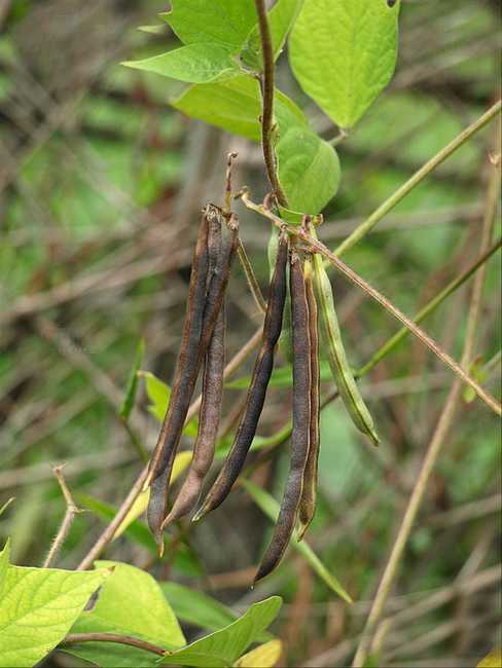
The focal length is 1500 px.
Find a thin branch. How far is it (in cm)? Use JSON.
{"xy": [66, 519], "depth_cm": 43.3}
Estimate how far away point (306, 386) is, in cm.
37.8
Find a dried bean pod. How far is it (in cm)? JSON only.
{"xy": [190, 362], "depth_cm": 39.0}
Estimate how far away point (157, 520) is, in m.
0.39
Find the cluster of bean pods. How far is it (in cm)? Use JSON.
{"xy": [213, 362], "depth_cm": 39.3}
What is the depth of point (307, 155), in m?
0.41
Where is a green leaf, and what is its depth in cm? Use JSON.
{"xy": [237, 106], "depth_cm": 44.2}
